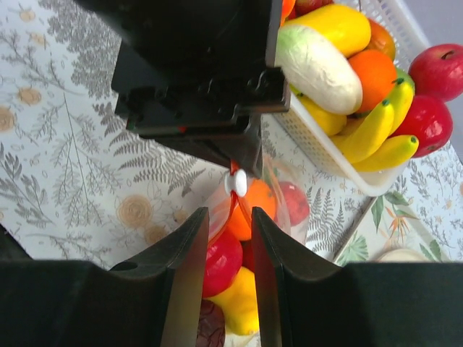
- lateral delta fingertips to the white slatted plastic basket at pixel (391, 14)
- right 9.3 inches
- How far should you strafe to line up with the red fruit at pixel (428, 121)?
- right 9.2 inches
- How much reach is still needed along the approach axis to get level with the red fruit at pixel (428, 121)?
- 7.2 inches
- Along the approach axis only, how far from the fingertips to the white slatted plastic basket at pixel (391, 14)?
- 14.7 inches
